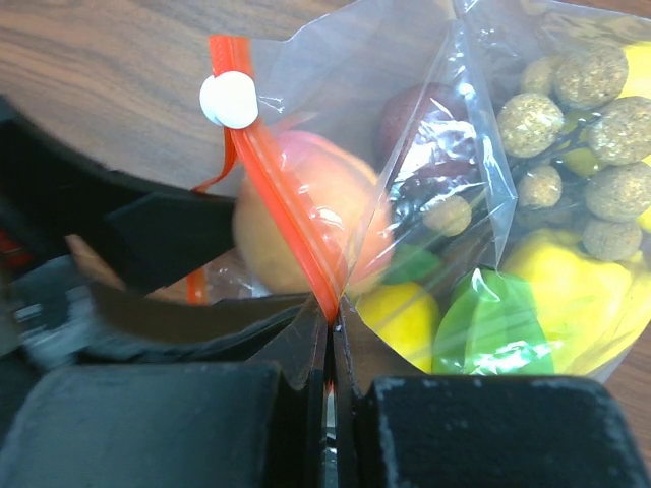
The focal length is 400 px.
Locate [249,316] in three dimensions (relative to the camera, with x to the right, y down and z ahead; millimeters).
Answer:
(-27, 21, 127)

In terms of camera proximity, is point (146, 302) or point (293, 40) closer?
point (146, 302)

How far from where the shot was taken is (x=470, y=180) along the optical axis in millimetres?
237

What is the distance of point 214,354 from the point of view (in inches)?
4.08

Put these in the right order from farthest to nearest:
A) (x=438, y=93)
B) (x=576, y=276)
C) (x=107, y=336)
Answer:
(x=438, y=93), (x=576, y=276), (x=107, y=336)

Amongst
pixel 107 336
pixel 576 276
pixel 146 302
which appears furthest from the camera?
pixel 576 276

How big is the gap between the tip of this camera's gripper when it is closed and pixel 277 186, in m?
0.049

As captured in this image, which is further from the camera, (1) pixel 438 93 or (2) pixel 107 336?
(1) pixel 438 93

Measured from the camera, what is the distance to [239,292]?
0.274 metres

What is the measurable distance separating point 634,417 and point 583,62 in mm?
246

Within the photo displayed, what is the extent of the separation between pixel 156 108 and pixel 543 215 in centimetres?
24.5

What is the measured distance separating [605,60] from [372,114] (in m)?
0.127

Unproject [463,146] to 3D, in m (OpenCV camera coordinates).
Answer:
(0.077, -0.061, 0.237)

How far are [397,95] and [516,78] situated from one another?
6.9 centimetres

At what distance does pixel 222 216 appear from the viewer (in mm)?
189

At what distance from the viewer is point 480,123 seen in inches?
9.21

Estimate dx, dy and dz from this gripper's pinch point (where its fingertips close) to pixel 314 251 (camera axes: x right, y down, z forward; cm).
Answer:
(-0.4, -1.8, -3.4)

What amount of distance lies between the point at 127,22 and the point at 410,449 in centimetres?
29.3

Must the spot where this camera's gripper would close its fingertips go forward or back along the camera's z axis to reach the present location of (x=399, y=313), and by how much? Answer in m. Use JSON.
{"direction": "forward", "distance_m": 0.064}

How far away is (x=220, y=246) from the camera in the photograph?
0.657ft

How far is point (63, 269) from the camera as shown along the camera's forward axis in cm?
8.3

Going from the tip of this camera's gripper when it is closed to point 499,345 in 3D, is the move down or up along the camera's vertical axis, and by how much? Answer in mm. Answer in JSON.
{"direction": "down", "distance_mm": 29}

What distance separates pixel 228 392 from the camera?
0.032 metres

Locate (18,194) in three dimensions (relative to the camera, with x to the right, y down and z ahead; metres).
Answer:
(-0.104, -0.018, 0.130)

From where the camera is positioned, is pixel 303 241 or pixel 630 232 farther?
pixel 630 232

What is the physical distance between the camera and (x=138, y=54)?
24.5 cm

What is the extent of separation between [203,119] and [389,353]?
0.217 metres
